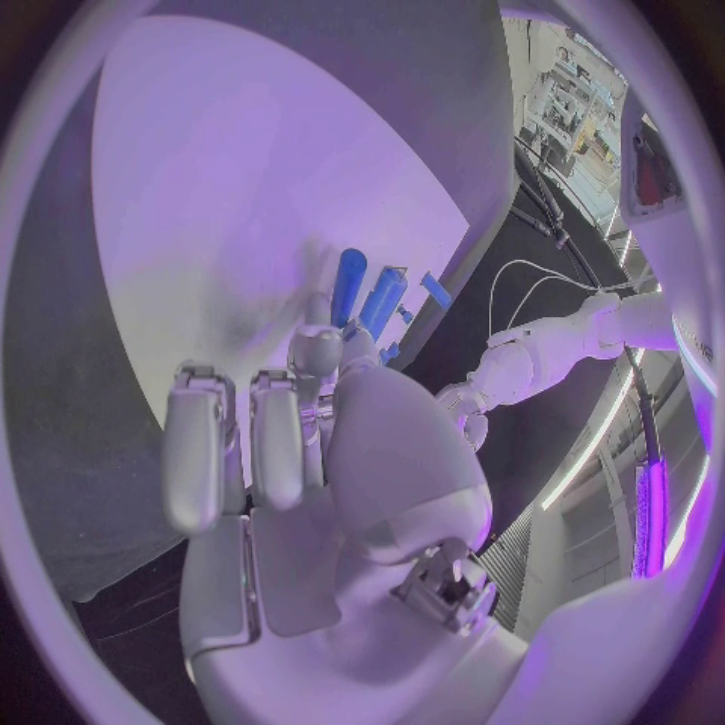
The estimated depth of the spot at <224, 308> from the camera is 9 cm.
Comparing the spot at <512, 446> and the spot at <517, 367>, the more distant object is the spot at <512, 446>.
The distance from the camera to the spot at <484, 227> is 36 cm.
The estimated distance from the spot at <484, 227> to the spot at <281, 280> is 46 cm.
